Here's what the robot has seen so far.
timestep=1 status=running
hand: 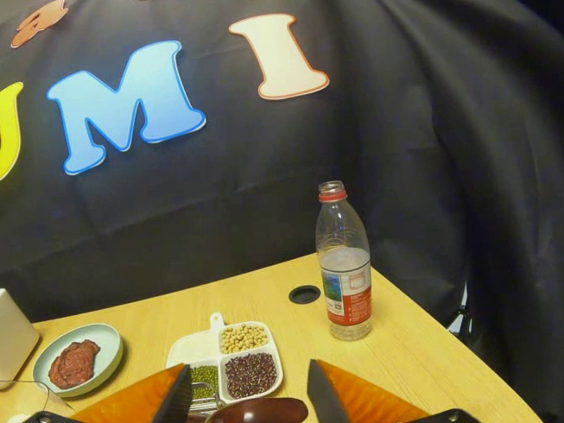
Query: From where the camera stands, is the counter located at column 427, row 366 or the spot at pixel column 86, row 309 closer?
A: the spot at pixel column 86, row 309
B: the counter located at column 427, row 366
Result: B
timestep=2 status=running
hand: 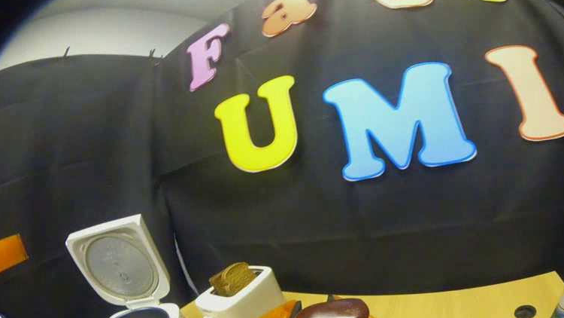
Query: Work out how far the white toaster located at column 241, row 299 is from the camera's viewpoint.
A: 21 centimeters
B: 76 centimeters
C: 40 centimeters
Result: C
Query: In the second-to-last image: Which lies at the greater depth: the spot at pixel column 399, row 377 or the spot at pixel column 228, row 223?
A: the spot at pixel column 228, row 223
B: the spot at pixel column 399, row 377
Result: A
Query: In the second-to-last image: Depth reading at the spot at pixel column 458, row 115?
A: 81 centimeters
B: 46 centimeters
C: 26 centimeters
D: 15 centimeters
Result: B
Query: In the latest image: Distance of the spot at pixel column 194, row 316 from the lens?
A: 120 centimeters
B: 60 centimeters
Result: B
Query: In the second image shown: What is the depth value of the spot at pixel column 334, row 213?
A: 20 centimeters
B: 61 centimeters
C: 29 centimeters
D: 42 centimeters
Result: B
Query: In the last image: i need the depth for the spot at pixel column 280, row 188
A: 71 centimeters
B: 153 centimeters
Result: A
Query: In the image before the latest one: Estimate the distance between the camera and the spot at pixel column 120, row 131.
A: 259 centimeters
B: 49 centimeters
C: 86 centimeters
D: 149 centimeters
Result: B
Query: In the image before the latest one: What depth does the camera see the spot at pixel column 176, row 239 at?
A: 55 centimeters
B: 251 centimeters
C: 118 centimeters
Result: A
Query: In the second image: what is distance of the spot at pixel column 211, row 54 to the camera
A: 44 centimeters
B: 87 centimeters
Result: B
